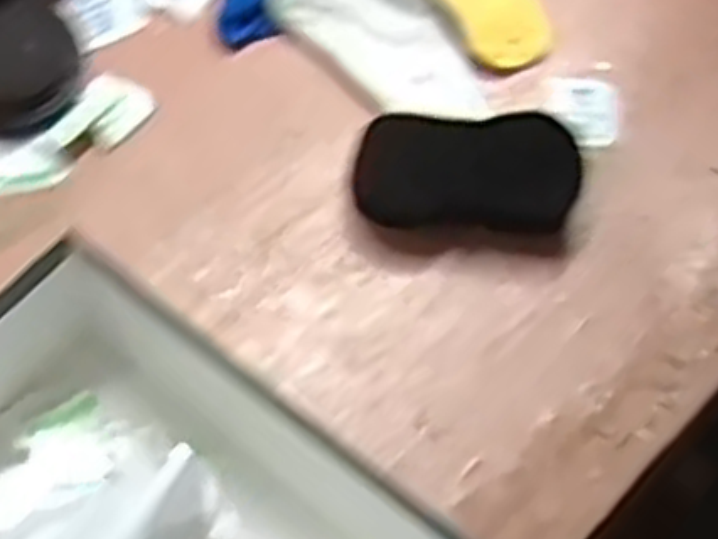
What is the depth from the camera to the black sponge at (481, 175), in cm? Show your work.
Opposite edges: (349, 175), (583, 175)
Real span parallel to the image plane ~ 13.1 cm
Span in pixels = 583 - 349 = 234 px
Focal length ~ 1210 px
Distance = focal length * real span / span in pixels = 1210 * 13.1 / 234 = 67.7 cm
